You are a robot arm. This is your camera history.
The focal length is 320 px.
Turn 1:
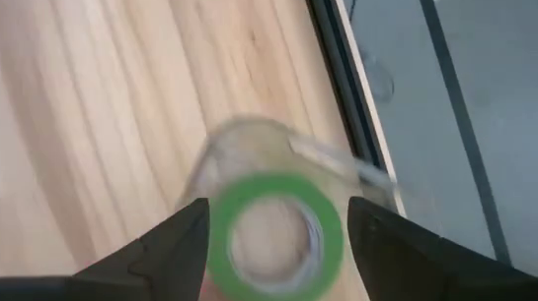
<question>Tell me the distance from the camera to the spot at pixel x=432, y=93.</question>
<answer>56.0 inches.</answer>
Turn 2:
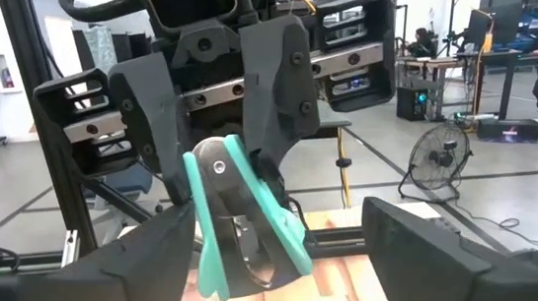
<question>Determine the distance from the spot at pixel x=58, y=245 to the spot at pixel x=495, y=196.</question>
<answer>130.2 inches.</answer>
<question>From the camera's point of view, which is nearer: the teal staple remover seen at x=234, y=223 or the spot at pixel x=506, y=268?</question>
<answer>The spot at pixel x=506, y=268.</answer>
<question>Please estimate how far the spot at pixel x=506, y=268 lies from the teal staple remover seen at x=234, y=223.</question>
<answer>2.8 inches.</answer>
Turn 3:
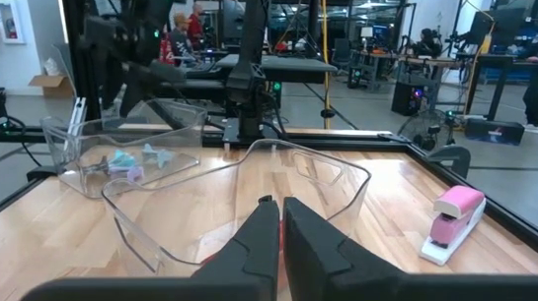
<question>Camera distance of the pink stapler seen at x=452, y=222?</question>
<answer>14.8 inches.</answer>
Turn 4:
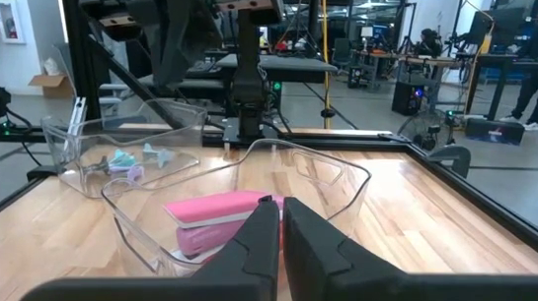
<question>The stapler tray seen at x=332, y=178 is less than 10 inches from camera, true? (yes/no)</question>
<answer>No.</answer>
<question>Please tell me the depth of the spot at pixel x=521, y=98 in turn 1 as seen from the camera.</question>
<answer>61.4 inches.</answer>
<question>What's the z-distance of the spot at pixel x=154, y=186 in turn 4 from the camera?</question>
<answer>21.0 inches.</answer>
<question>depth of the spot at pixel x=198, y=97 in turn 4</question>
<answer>48.5 inches.</answer>
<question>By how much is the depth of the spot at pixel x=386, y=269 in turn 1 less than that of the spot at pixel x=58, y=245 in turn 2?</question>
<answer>82.3 inches.</answer>
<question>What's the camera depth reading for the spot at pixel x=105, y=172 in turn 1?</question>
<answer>10.1 inches.</answer>
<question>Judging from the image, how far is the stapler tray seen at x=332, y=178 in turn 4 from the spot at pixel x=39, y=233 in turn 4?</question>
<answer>18.4 inches.</answer>
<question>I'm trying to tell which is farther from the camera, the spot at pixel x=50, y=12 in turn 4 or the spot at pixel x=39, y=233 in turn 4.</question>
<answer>The spot at pixel x=50, y=12 in turn 4.</answer>
